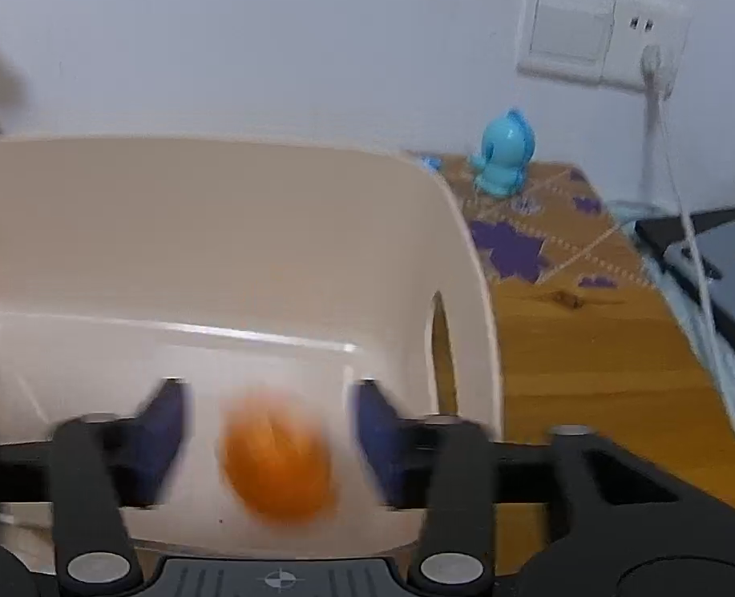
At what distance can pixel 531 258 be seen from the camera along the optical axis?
423 millimetres

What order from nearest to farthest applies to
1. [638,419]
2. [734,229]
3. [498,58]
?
[638,419], [498,58], [734,229]

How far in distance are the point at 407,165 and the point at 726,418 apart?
0.247m

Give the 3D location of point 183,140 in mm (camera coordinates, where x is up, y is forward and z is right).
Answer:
(75, 268, -86)

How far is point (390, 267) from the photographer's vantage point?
292 millimetres

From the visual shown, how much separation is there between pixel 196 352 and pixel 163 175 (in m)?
0.098

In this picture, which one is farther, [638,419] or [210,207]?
[638,419]

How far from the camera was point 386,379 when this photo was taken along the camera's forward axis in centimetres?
30.8

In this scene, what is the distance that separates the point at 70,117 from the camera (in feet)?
1.649

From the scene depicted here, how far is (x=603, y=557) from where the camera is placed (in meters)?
0.061

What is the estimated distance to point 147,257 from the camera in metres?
0.305

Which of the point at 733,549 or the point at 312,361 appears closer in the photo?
the point at 733,549

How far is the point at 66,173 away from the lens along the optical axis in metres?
0.274

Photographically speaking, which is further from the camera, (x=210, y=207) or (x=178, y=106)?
(x=178, y=106)

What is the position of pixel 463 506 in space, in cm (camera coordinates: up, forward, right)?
(-2.7, 7.4, 1.3)

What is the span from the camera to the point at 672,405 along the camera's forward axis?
1.052 feet

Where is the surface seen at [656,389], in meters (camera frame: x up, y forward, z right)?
(-0.056, 0.329, 0.175)

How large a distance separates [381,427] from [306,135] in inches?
18.22

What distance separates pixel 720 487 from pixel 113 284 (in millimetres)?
356

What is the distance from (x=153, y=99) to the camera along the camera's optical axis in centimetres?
50.0

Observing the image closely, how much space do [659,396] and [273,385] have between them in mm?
224

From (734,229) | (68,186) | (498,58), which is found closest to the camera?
(68,186)

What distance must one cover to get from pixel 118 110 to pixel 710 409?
53.5cm
